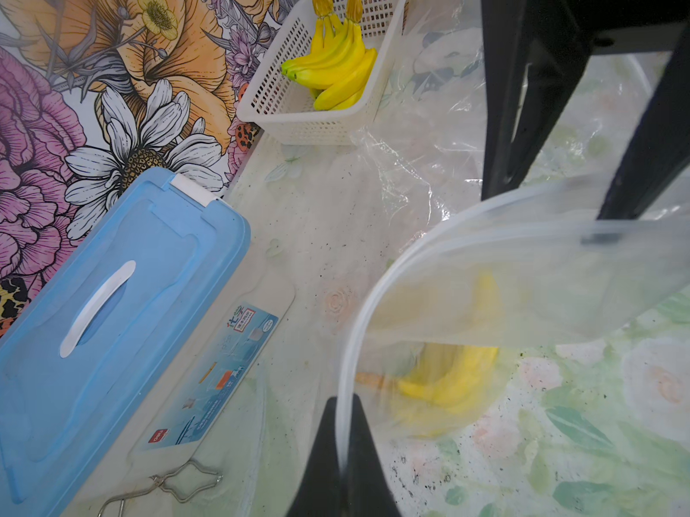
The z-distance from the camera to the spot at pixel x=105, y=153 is 45.0cm.
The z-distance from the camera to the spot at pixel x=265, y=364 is 42.9cm.
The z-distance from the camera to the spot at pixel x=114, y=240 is 37.1cm.
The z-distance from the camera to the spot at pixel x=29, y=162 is 38.2cm.
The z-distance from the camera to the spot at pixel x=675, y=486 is 25.2cm.
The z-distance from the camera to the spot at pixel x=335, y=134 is 50.6cm.
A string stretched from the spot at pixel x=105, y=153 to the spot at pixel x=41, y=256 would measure 16.6cm.
